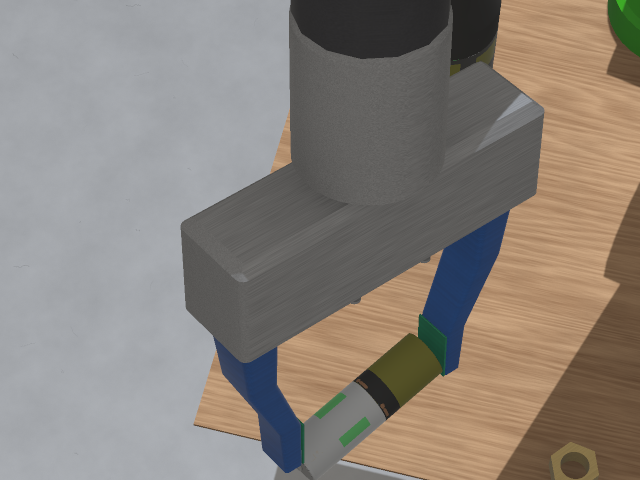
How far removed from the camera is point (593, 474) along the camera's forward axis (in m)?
1.244

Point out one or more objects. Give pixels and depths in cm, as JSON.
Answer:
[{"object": "nut", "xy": [573, 455], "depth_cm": 125.5}]

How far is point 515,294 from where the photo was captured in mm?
1314

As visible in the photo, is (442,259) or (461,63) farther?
(461,63)

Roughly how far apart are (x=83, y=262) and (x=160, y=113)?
0.206 metres

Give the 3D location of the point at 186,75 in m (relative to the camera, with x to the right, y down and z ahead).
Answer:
(-0.153, -0.189, 2.486)

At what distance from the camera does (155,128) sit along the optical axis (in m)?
2.452

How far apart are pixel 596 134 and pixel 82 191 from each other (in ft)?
3.723

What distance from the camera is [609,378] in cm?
128.7

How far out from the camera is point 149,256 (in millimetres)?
2375

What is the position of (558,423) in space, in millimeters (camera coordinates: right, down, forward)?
(140, 108, 1273)

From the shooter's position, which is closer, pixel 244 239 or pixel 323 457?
pixel 244 239

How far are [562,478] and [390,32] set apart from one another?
585mm

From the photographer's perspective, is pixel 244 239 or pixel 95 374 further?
pixel 95 374

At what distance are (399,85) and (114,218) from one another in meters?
1.693

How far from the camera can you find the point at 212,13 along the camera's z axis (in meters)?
2.527

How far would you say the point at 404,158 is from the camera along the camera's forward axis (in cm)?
74.9

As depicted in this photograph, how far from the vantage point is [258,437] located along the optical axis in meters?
1.269
